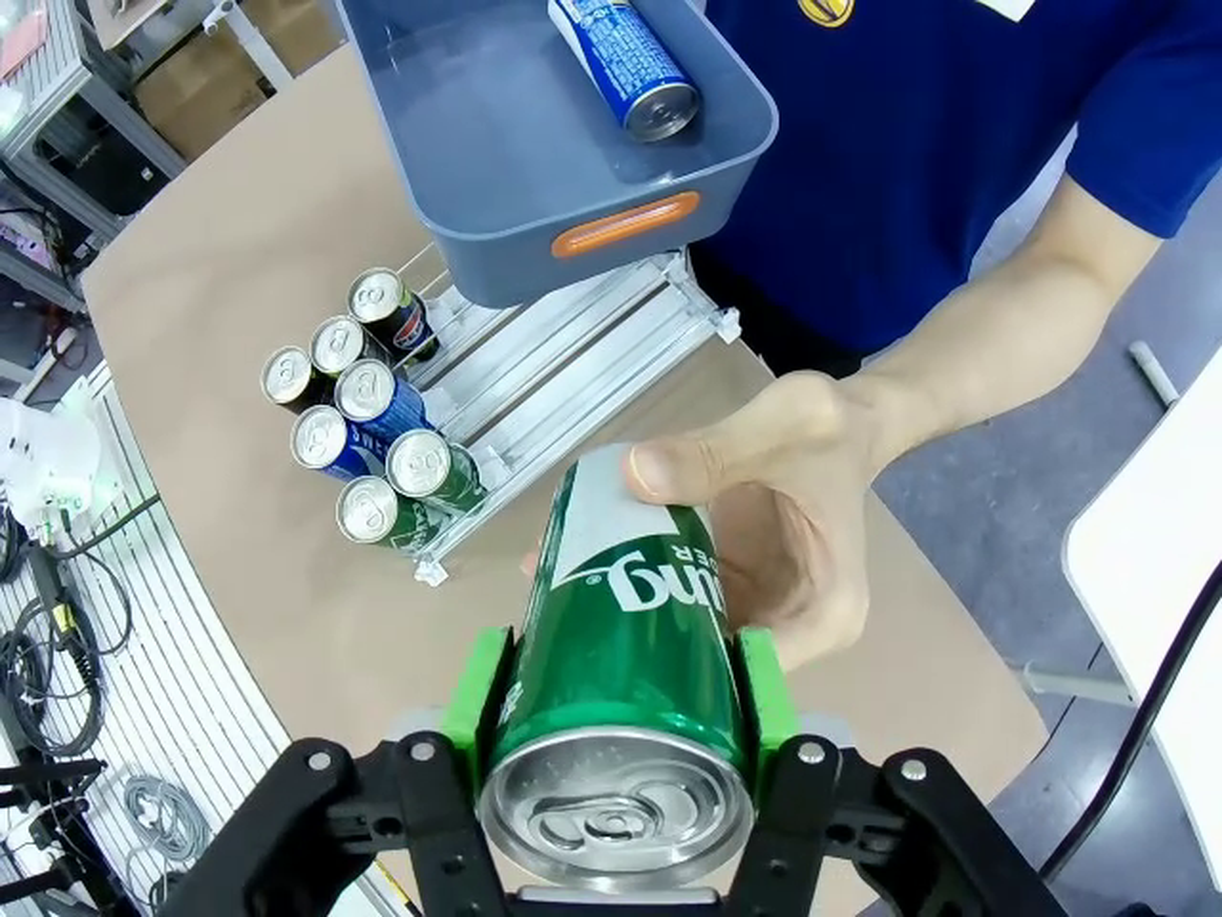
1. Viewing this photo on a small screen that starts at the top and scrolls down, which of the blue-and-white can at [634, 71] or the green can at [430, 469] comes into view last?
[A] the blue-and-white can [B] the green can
B
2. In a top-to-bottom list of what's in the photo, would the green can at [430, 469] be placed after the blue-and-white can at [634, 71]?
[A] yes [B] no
A
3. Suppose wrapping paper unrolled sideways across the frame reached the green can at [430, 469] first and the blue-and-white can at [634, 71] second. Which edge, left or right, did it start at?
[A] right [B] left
B
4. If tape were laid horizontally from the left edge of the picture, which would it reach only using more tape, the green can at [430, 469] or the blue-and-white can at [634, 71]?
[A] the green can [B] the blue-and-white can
B
